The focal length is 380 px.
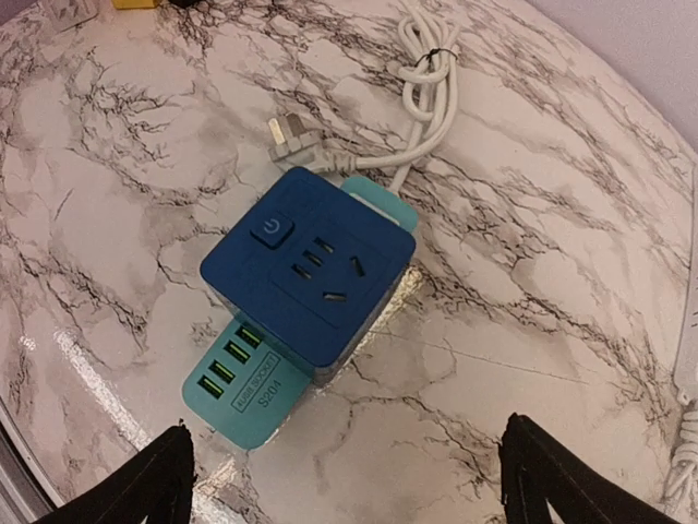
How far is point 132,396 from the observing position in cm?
18.5

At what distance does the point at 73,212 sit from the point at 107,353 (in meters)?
0.107

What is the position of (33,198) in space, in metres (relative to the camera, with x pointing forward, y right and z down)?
(0.222, -0.238, -0.047)

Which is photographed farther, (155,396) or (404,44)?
(404,44)

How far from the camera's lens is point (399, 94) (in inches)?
11.35

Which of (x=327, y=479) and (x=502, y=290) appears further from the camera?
(x=502, y=290)

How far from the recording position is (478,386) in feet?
0.684

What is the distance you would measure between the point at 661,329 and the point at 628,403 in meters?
0.079

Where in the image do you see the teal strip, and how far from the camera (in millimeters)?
(245, 389), 167 millimeters

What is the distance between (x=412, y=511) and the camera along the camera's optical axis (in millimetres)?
178

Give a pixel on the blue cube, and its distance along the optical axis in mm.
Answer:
[311, 268], 128 mm

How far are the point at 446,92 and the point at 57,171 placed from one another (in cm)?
30.3

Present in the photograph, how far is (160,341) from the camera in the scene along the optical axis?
0.199 m

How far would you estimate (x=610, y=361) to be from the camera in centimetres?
22.1

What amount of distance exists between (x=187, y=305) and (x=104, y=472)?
0.382 ft

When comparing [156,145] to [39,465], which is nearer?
[39,465]

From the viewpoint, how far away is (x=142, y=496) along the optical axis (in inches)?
2.49

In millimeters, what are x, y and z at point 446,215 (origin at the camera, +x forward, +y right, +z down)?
(249, 73, -30)

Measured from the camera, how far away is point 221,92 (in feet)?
0.890
